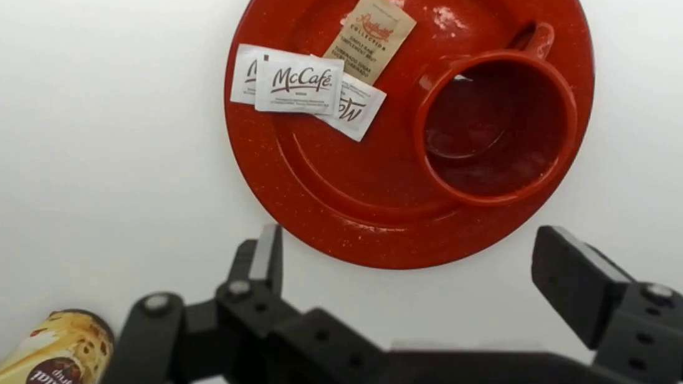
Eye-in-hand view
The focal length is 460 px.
<question>Measure the paper packets at pixel (300,82) to the red plate at pixel (275,179), straight line. Use inches. Roughly is fine. Format: JSON</question>
<answer>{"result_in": 3}</answer>
<question>What's the camera depth reading for the red plate at pixel (275,179) (inches)? Roughly is fine. Format: JSON</question>
<answer>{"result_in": 14}</answer>
<question>Compute the norm of the vector from point (2,165) to the red mug at pixel (497,127). Use inches. Roughly is fine. Format: JSON</question>
<answer>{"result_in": 16}</answer>
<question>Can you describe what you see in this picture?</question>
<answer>A red plate holding a red mug and some small white and brown packets sits on a white surface, with a printed container at the lower left and my dark gripper in the foreground.</answer>
<question>Any idea how far point (337,160) is from point (62,254) (inches)? Roughly is fine. Format: JSON</question>
<answer>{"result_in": 10}</answer>
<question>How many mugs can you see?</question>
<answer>I can see one mug.</answer>
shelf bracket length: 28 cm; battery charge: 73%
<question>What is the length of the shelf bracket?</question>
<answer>28 cm</answer>
